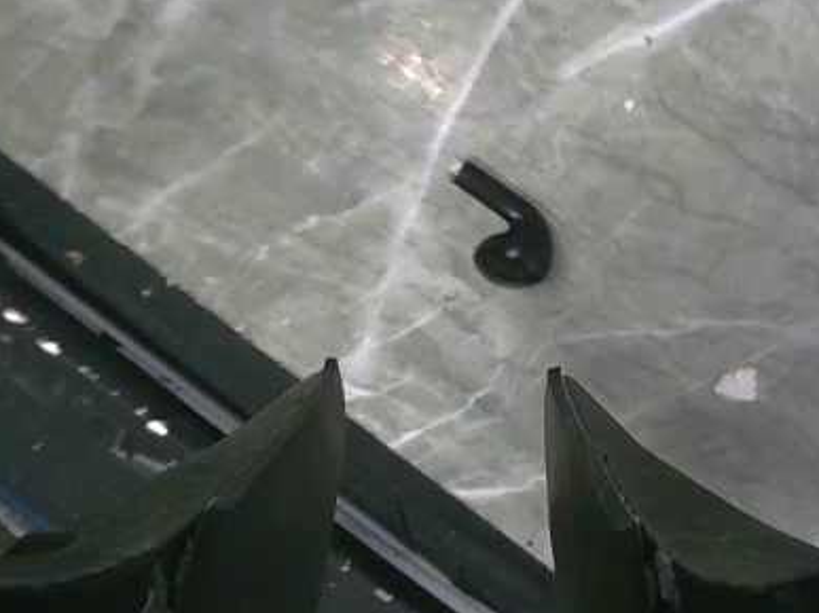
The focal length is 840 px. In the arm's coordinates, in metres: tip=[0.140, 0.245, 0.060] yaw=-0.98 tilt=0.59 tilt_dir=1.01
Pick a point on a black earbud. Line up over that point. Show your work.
Black earbud: at (511, 248)
Spot straight below the gripper: (510, 294)
Gap right in the image ≈ 0.001 m
Gap up in the image ≈ 0.012 m
Image right, in the arm's axes = (cos(yaw), sin(yaw)) = (cos(-0.98), sin(-0.98)) = (0.557, -0.830)
Image up, in the arm's axes = (-sin(yaw), cos(yaw)) = (0.830, 0.557)
Move = gap right × image right + gap up × image up = 0.001 × (0.557, -0.830) + 0.012 × (0.830, 0.557) = (0.011, 0.006) m
Target = tip + move = (0.140, 0.245) + (0.011, 0.006) = (0.151, 0.251) m
Length of the move = √(0.011² + 0.006²) = 0.013 m
Lined up to begin with (within 0.02 m)? 0.013 < 0.02, so yes
